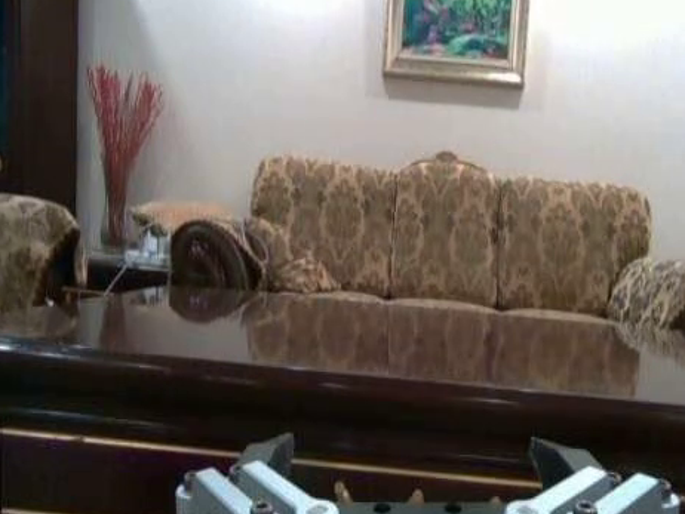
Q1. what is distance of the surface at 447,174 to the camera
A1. It's roughly 2.50 m from the lens.

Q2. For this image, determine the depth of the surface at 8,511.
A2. The camera is 0.74 m from the surface at 8,511.

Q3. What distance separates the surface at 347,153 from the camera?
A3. 2.83 m.

